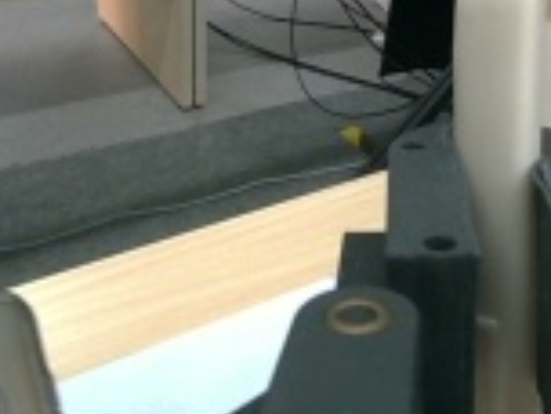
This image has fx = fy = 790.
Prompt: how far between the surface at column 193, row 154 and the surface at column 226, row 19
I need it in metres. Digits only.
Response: 0.69

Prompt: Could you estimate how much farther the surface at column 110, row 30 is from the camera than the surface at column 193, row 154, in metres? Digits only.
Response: 0.44

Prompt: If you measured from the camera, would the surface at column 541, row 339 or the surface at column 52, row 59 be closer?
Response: surface at column 541, row 339

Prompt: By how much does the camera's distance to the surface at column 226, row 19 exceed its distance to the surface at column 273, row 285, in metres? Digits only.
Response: 1.81

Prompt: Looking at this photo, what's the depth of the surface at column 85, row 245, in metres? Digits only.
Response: 1.52

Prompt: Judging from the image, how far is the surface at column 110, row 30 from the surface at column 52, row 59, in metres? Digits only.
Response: 0.20

